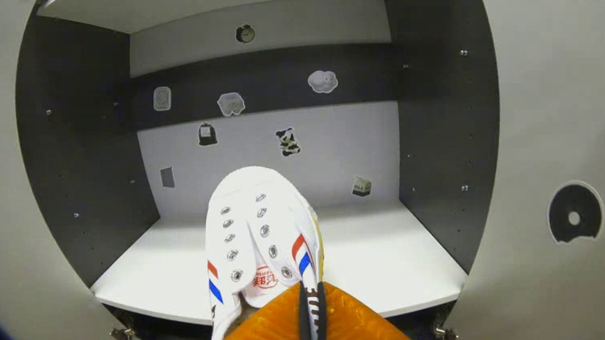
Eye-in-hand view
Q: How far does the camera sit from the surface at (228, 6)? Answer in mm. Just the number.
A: 356
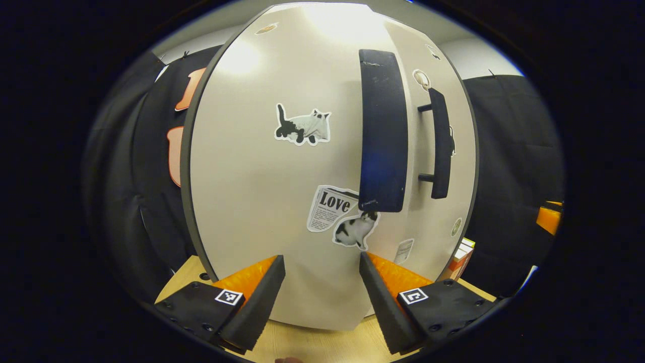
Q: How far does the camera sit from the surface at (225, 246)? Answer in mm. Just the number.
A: 137
